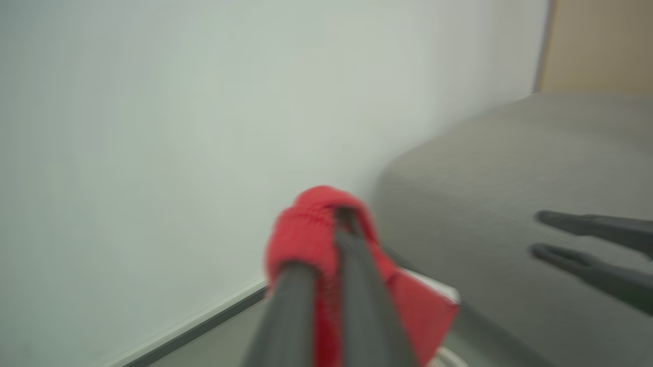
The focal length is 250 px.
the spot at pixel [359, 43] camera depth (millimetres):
615
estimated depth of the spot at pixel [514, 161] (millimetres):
508
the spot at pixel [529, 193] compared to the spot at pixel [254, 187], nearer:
spot at pixel [529, 193]
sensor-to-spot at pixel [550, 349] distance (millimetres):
390
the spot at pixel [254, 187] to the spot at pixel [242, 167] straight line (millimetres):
57
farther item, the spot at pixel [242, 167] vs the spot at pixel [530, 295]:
spot at pixel [242, 167]
